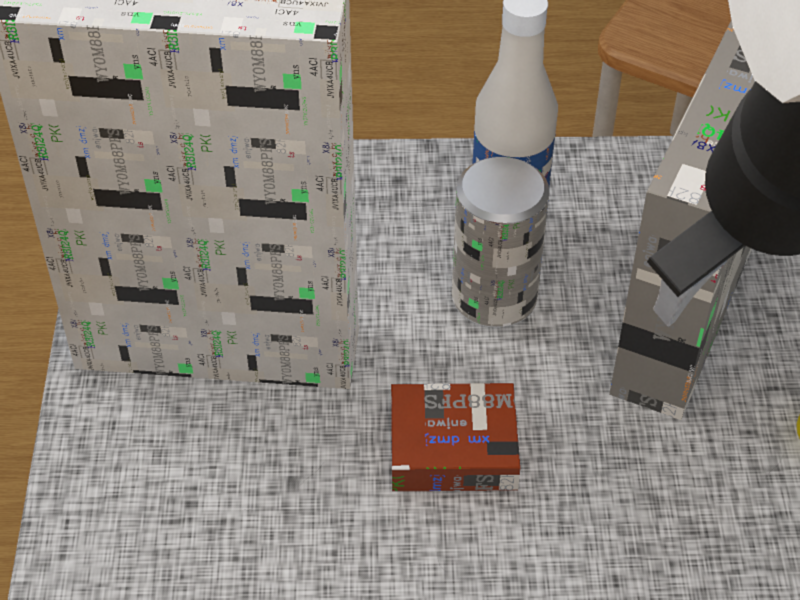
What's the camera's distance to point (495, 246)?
103.4 cm

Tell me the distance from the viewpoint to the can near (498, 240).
102.9 cm

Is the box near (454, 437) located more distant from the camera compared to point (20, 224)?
nope

